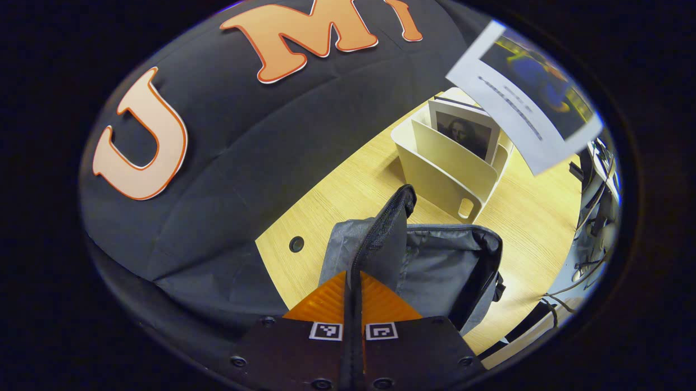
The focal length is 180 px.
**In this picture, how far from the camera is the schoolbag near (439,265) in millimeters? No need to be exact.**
323

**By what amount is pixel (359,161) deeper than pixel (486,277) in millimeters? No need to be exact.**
381

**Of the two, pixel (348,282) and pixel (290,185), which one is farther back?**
pixel (290,185)

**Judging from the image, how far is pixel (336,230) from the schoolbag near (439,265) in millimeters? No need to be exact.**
275

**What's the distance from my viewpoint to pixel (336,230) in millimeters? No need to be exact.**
464

